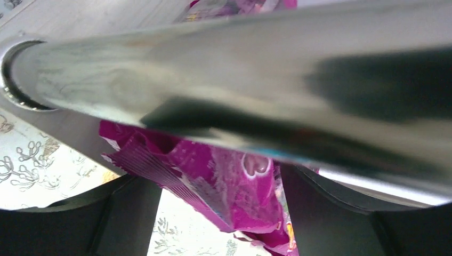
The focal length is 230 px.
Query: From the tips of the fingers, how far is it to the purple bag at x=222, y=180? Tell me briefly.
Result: About 0.058 m.
